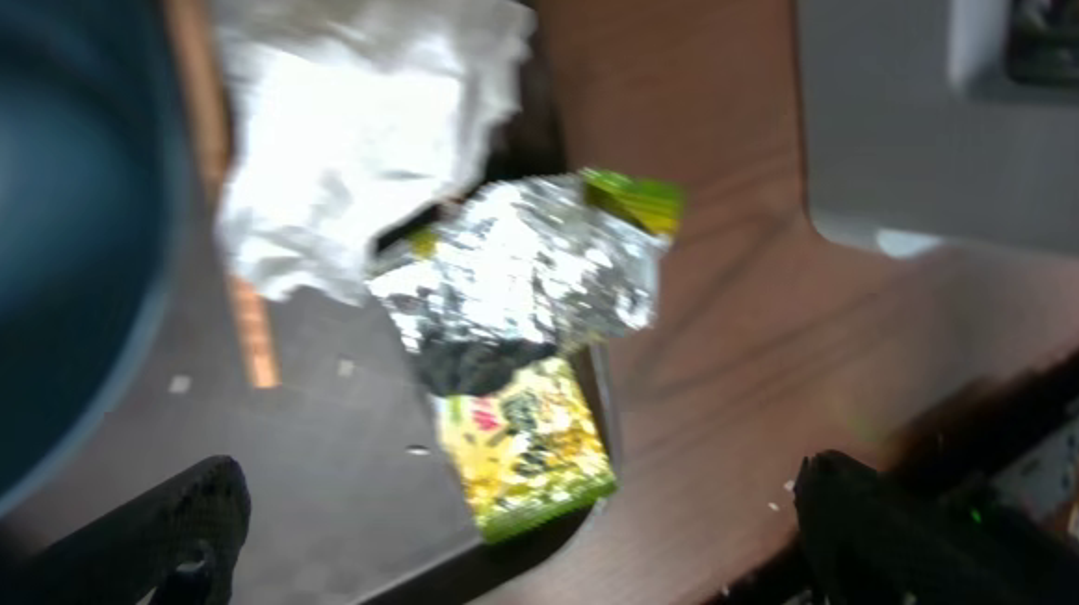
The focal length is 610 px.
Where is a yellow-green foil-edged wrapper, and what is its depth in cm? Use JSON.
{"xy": [517, 435], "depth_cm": 22.2}
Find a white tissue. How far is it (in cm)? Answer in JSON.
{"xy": [374, 28], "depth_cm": 14.5}
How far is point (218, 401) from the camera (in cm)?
18.6
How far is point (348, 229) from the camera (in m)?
0.170
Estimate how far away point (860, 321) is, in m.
0.296
